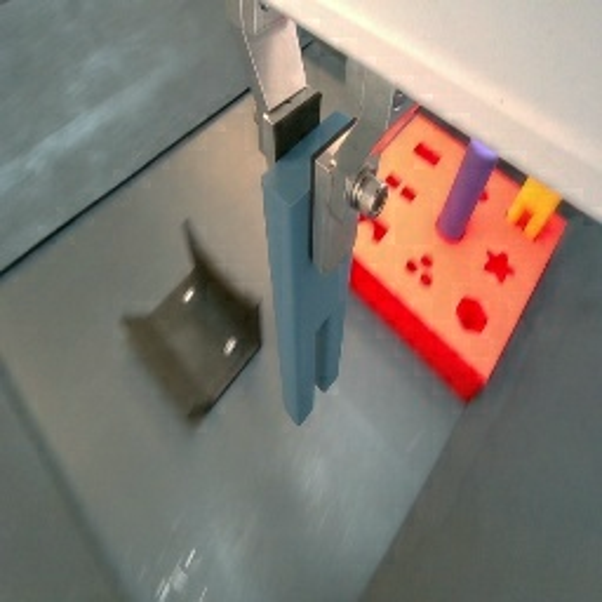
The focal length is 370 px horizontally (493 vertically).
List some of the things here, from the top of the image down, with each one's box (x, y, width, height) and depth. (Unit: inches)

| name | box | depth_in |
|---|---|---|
| red shape sorting board | [350, 115, 214, 287] | 16.8 |
| purple cylinder peg | [437, 139, 62, 103] | 14.7 |
| yellow forked peg | [508, 176, 54, 64] | 17.2 |
| dark metal bracket | [125, 221, 136, 198] | 17.2 |

